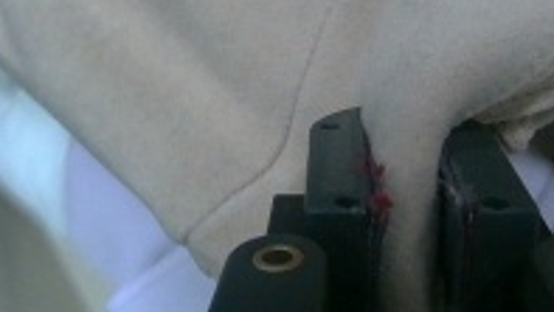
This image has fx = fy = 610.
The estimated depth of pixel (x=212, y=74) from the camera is 5.1 in.
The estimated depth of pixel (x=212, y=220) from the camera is 4.6 in.
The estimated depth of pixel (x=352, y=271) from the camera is 3.0 in.
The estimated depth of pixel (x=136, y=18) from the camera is 5.7 in.
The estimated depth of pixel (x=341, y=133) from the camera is 3.8 in.
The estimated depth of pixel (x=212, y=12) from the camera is 5.3 in.
